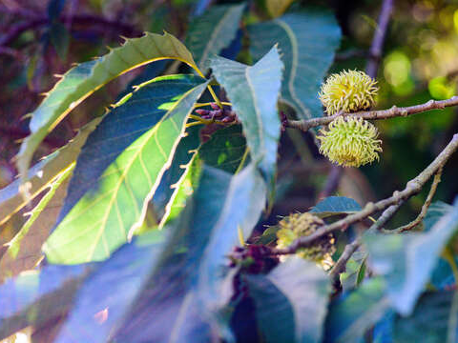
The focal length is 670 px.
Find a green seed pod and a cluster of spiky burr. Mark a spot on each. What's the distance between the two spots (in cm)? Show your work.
Green seed pod: at (350, 142), depth ≈ 27.4 cm
Cluster of spiky burr: at (349, 128), depth ≈ 27.6 cm
Offset in the image plane ≈ 0.6 cm
Depth offset = 27.6 − 27.4 = 0.2 cm
Straight-line distance = √(offset in the image plane² + depth offset²) = √(0.6² + 0.2²) = 0.6 cm
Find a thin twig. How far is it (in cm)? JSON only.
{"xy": [391, 110], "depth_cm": 26.5}
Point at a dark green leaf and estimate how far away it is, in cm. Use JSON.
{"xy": [121, 187], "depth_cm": 24.3}
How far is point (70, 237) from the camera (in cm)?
23.3
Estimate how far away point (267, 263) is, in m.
0.228
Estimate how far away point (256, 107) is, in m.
0.223
